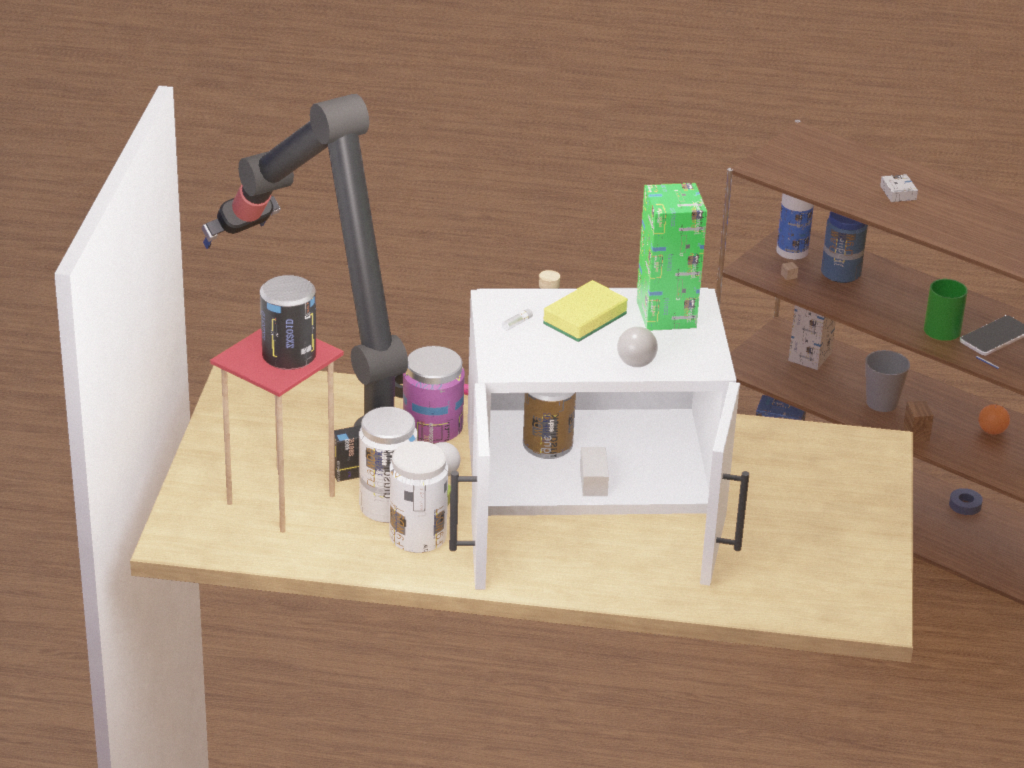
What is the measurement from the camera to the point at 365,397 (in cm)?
352.0

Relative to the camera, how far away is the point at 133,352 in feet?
11.266

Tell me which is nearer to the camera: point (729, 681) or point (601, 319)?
point (601, 319)

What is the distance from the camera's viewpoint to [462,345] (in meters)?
5.491

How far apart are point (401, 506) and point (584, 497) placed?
287mm

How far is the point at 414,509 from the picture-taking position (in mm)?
3320

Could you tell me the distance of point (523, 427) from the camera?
3.536 meters

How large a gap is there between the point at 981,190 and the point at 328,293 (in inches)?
64.77

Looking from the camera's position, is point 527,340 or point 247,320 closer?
point 527,340

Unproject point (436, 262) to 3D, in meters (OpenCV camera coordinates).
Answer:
(-0.180, -0.289, 5.782)

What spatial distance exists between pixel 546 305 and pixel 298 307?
41.5cm

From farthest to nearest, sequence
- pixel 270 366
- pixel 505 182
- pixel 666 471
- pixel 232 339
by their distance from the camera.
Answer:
pixel 505 182 > pixel 232 339 > pixel 666 471 > pixel 270 366

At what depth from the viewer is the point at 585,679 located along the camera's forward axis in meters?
4.568

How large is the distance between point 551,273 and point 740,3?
11.919ft

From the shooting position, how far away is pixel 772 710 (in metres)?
4.513

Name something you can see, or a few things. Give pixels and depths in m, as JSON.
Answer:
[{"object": "box", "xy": [671, 256], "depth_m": 3.368}, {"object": "sponge", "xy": [585, 311], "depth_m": 3.419}]

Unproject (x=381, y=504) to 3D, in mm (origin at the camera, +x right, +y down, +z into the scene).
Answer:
(-182, 168, 3399)

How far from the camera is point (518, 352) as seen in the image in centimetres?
337.8
